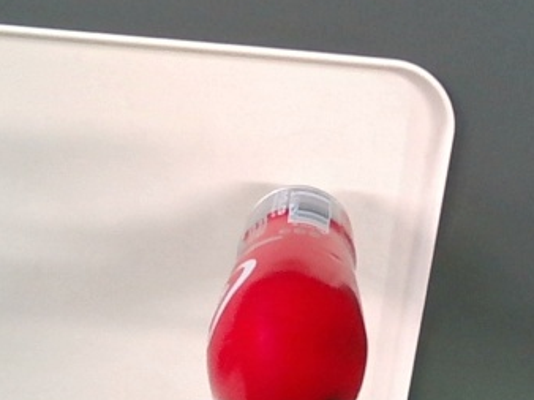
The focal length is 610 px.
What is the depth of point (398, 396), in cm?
38.2
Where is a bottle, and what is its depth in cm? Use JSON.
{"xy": [288, 334], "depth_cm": 16.7}
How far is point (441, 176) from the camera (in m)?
0.328
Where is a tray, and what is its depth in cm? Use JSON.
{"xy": [24, 200], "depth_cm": 34.1}
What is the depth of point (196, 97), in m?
0.316
